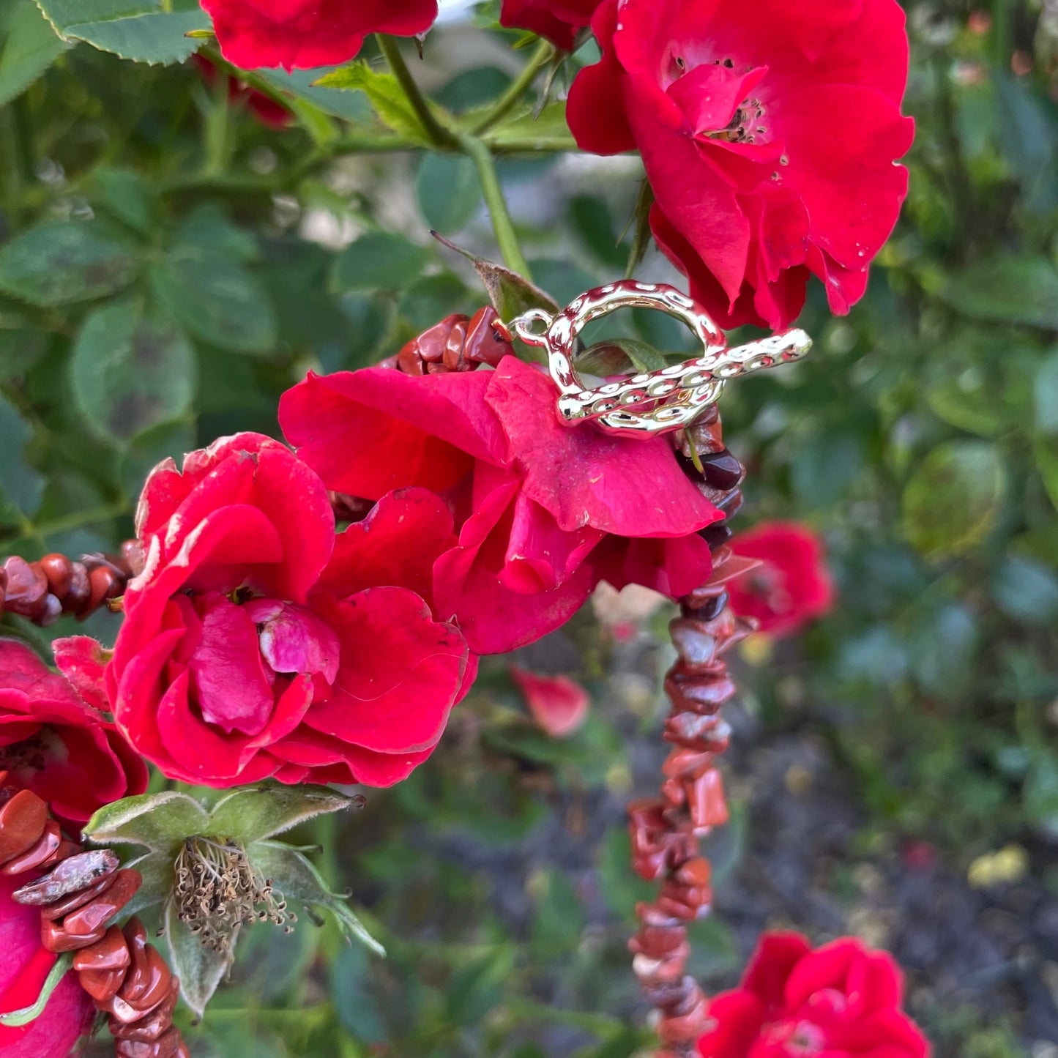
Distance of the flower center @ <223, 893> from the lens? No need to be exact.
I'd say 6 inches.
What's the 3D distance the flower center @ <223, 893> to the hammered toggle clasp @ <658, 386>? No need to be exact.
My estimate is 3 inches.
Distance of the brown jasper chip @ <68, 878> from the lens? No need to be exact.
Close to 5 inches.
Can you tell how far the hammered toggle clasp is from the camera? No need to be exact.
Depth: 5 inches.
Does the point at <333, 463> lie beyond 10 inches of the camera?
no
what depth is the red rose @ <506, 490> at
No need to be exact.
About 5 inches.
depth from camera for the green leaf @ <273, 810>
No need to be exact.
About 6 inches.
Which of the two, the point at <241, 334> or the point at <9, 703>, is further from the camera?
The point at <241, 334>, it's more distant.
